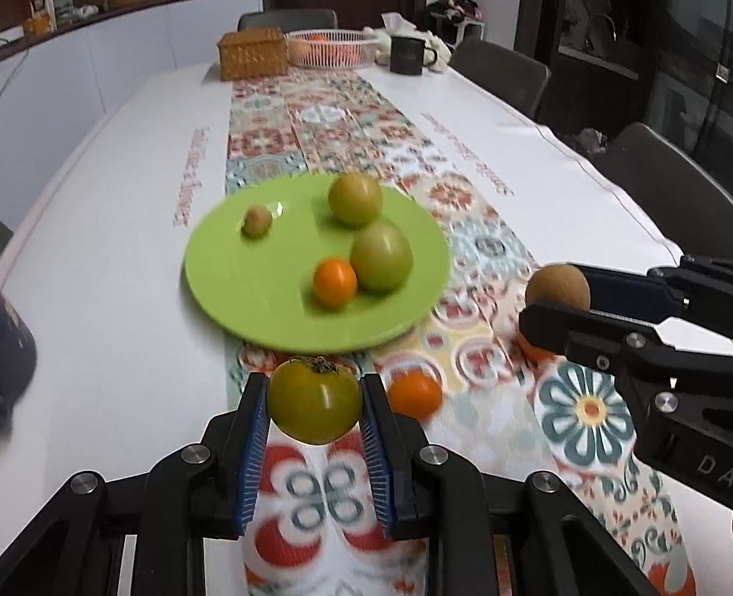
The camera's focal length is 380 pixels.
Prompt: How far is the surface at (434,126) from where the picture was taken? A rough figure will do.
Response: About 56 cm from the camera.

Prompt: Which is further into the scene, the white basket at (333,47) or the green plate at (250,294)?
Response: The more distant is the white basket.

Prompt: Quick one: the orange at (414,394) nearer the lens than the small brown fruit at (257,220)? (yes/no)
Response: Yes

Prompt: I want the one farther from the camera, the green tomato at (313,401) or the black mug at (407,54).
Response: Probably the black mug.

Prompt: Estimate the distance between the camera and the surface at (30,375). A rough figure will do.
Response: Close to 20 cm.

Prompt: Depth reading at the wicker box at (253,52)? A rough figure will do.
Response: About 68 cm from the camera.

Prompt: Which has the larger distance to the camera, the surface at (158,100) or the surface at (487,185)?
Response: That's the surface at (158,100).

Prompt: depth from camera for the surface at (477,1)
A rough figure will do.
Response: It's 164 cm away.

